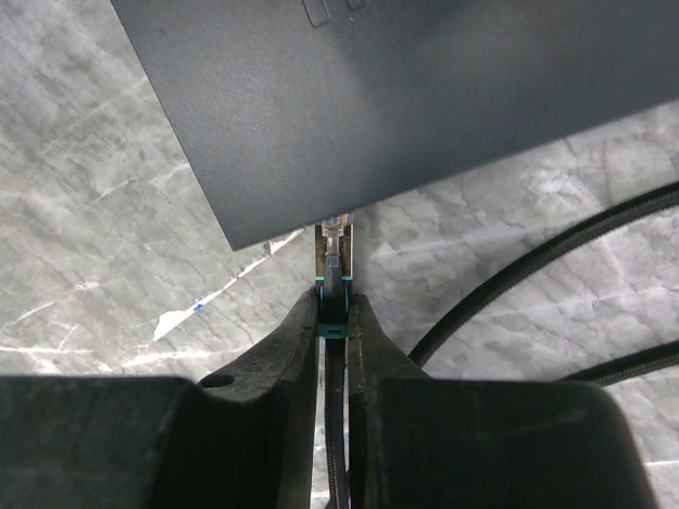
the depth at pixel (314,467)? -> 9.3 cm
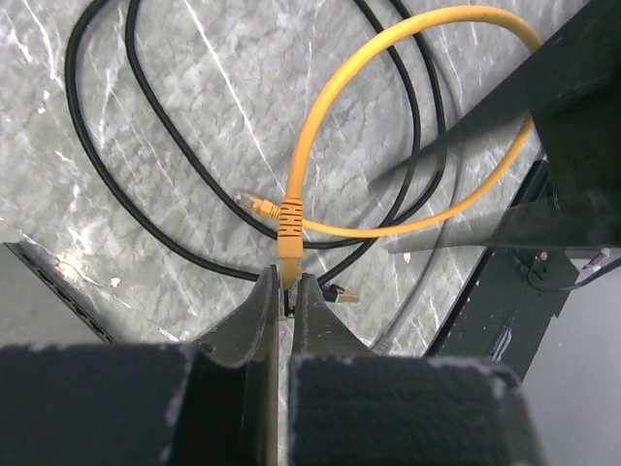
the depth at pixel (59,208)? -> 24.7 cm
